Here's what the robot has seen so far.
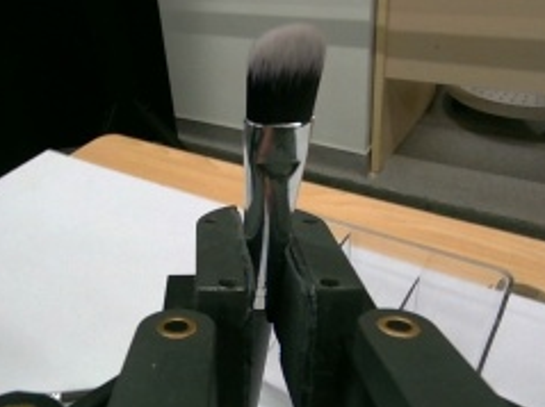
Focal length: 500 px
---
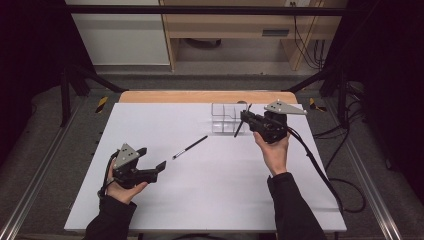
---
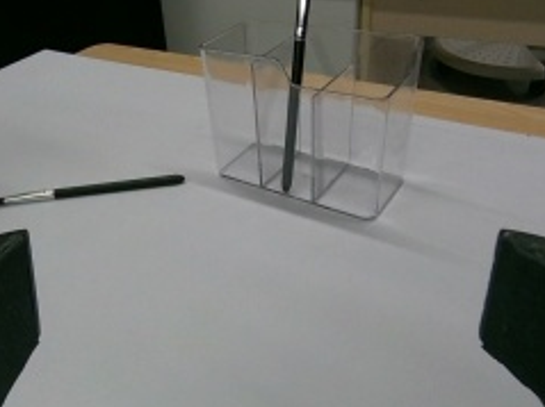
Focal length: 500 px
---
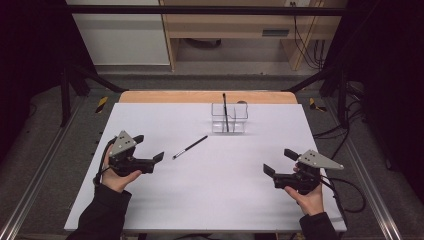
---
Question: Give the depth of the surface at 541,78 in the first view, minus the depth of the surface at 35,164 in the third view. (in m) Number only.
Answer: 0.88

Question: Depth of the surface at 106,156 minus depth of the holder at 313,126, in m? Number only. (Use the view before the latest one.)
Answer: 0.11

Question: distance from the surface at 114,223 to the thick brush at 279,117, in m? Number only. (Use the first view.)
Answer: 0.43

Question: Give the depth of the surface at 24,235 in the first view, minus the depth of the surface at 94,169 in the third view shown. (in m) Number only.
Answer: 0.07

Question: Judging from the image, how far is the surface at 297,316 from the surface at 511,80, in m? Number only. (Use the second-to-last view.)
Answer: 1.90

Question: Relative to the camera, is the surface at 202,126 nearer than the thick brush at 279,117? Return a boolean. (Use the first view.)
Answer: false

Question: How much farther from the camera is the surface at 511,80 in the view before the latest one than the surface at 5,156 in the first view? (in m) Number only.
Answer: 0.63

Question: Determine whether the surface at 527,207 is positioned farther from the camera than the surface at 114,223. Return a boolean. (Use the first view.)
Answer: true

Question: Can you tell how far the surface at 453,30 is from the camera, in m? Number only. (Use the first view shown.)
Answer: 1.33

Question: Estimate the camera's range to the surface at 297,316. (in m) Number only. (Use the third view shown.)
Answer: 0.27

